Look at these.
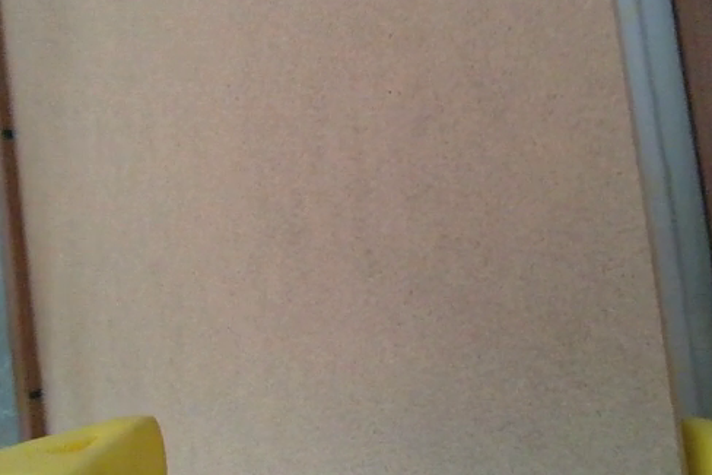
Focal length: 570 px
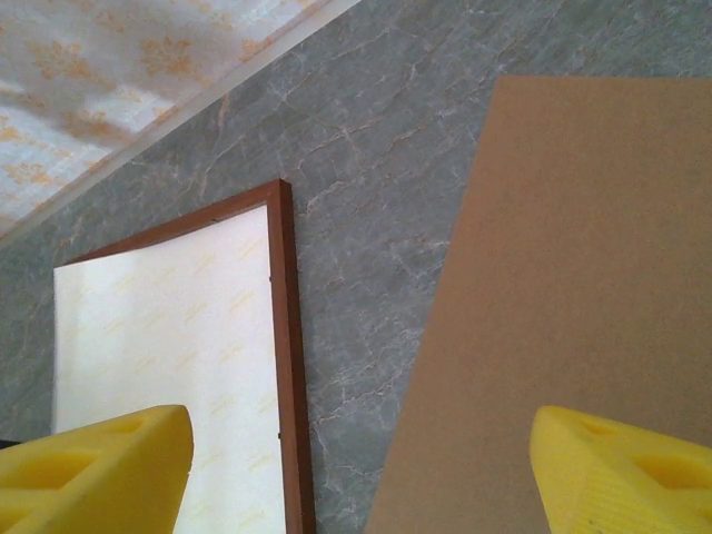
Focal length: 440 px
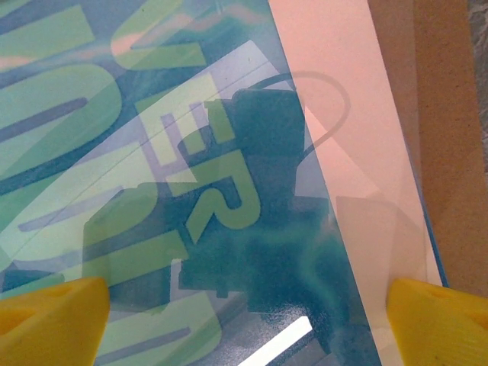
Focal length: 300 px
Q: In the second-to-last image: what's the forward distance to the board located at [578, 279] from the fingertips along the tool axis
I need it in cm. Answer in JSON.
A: {"answer_cm": 14.3}
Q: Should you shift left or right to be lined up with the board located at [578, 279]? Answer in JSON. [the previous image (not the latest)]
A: {"answer": "right"}
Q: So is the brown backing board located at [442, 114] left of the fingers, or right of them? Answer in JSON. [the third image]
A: {"answer": "right"}
